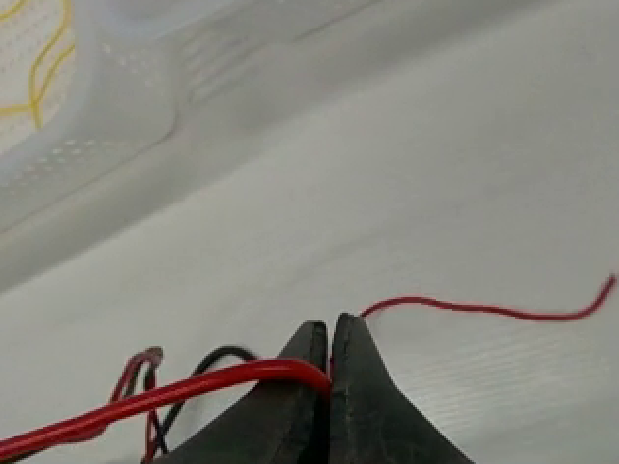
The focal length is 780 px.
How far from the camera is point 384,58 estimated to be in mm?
396

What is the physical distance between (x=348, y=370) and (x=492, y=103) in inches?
10.76

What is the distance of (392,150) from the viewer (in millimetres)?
386

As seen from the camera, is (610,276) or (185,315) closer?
(610,276)

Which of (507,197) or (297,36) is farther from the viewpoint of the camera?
(297,36)

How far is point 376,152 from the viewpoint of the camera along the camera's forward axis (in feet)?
1.280

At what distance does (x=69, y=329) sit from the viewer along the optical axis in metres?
0.483

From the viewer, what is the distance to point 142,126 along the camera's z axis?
1.394ft

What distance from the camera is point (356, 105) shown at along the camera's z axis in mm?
401

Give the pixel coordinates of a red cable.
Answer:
(103,425)

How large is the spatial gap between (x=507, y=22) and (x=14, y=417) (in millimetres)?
375

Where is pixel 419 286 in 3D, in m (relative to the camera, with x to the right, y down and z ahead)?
(0.053, 0.026, 0.367)

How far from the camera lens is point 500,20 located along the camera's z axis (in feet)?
1.200

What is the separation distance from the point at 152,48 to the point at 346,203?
122 mm

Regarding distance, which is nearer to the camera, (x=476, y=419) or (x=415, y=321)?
(x=476, y=419)

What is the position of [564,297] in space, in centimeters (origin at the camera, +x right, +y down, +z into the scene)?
(11.1, 2.9, 33.0)

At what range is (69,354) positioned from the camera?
1.573 feet

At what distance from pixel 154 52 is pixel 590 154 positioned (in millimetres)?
196
